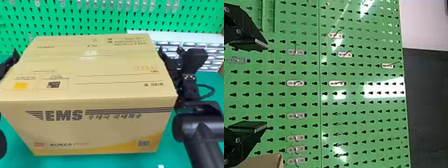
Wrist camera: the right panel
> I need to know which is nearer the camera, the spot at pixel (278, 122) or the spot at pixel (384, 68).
the spot at pixel (278, 122)
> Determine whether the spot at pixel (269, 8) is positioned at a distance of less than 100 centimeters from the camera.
yes
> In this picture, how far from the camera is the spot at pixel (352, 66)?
roughly 88.0 centimeters
